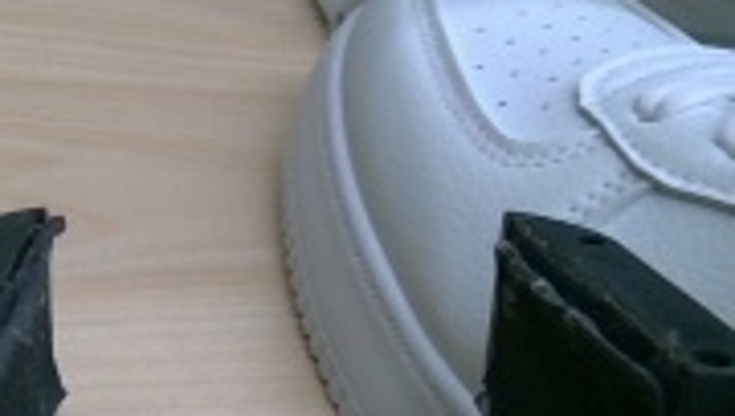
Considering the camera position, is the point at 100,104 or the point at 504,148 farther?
the point at 100,104

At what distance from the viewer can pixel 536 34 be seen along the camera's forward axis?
0.18m

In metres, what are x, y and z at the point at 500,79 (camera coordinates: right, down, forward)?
(0.023, -0.024, 0.173)

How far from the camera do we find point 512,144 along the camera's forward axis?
15.9cm

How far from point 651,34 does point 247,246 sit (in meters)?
0.09

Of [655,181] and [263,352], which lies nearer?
[655,181]

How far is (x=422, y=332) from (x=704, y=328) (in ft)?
0.26

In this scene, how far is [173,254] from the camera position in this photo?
0.623 ft

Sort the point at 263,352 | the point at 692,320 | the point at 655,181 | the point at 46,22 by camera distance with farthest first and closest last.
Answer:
the point at 46,22, the point at 263,352, the point at 655,181, the point at 692,320

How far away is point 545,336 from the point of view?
3.62 inches

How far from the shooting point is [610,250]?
0.10m

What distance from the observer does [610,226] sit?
143 mm

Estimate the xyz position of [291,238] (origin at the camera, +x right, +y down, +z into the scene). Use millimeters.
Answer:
(-17, 7, 193)

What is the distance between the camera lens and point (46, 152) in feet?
0.66

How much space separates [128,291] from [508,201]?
0.08 meters

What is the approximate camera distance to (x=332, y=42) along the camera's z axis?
0.697ft

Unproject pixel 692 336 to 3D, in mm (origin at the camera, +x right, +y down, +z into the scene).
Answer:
(26, 11, 80)

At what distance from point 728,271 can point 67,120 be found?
0.15 metres

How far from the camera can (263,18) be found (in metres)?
0.28

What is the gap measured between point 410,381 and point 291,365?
0.107ft

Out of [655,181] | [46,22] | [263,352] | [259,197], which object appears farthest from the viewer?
[46,22]

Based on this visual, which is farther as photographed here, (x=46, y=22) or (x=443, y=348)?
(x=46, y=22)

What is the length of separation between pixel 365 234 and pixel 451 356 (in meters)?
0.03
